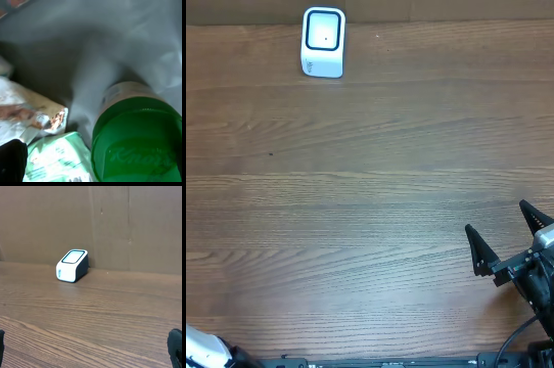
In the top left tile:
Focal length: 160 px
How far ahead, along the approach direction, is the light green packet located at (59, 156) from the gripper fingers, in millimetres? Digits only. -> 54
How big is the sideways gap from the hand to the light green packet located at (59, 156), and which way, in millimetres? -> left: 42
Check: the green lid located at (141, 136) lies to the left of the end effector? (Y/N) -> N
